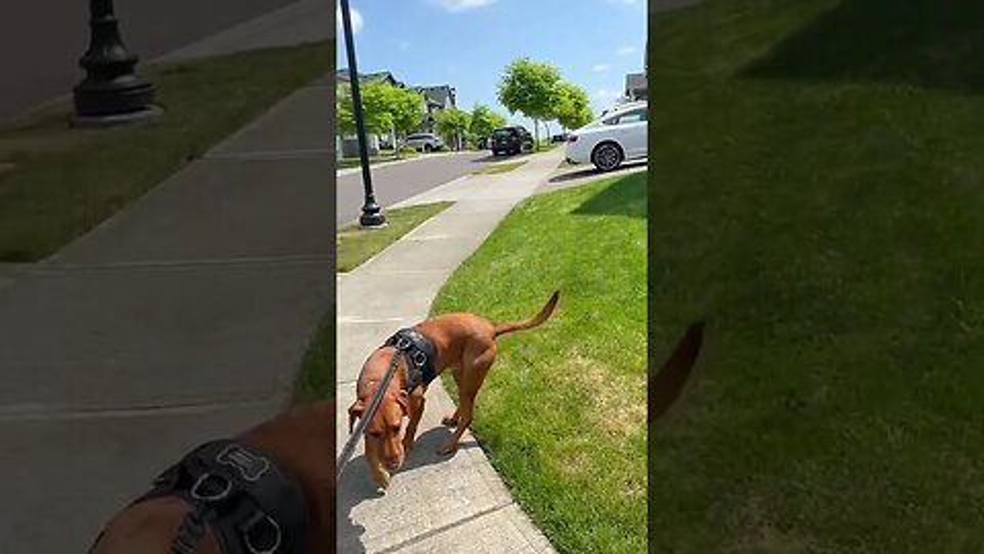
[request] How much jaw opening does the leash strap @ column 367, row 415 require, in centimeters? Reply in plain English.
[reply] A grasp on the leash strap @ column 367, row 415 requires a jaw opening of about 3.0 centimeters.
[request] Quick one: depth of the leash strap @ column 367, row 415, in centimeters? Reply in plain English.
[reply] The z-distance from the camera to the leash strap @ column 367, row 415 is 401.9 centimeters.
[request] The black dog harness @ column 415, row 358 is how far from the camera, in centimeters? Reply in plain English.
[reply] The black dog harness @ column 415, row 358 lies at roughly 420.5 centimeters from the camera.
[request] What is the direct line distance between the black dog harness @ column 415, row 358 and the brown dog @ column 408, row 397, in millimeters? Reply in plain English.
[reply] Measured in 3D, the distance from the black dog harness @ column 415, row 358 to the brown dog @ column 408, row 397 is 182 millimeters.
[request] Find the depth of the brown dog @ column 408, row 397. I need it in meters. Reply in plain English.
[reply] In camera coordinates, the brown dog @ column 408, row 397 has a depth of 4.298 meters.
